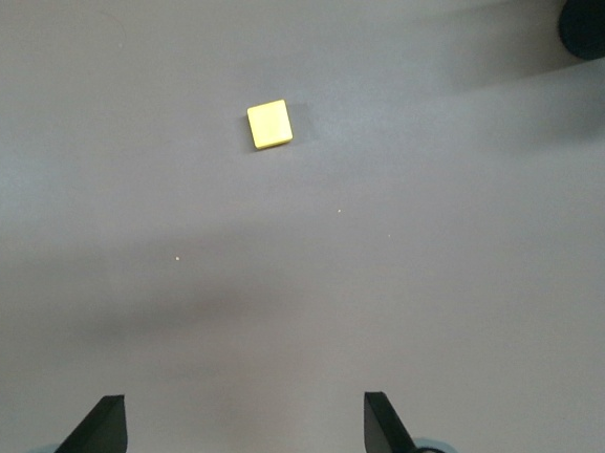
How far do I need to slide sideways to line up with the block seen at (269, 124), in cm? right: 1.2 cm
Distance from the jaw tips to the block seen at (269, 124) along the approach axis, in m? approximately 0.376 m
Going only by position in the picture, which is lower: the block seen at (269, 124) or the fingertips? the fingertips
